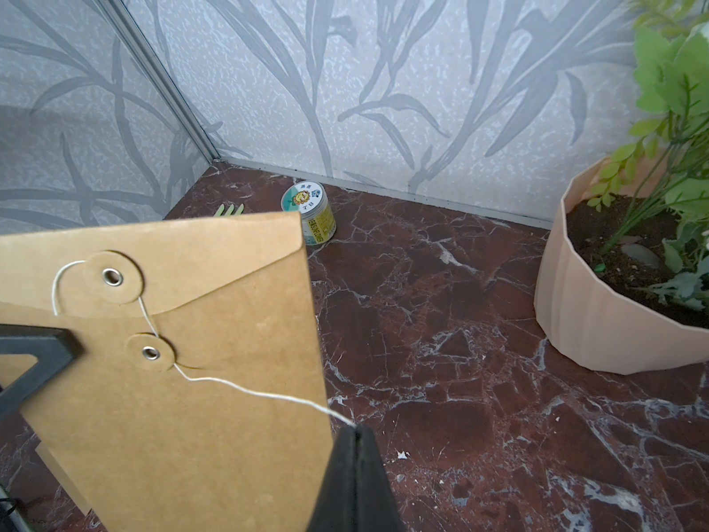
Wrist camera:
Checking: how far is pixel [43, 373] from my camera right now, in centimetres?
14.5 cm
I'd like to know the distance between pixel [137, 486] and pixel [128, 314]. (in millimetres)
132 mm
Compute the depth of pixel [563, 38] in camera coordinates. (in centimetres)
35.5 cm
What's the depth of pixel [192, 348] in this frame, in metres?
0.152 m
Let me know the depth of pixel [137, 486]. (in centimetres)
19.5 cm
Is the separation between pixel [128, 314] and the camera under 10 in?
Yes
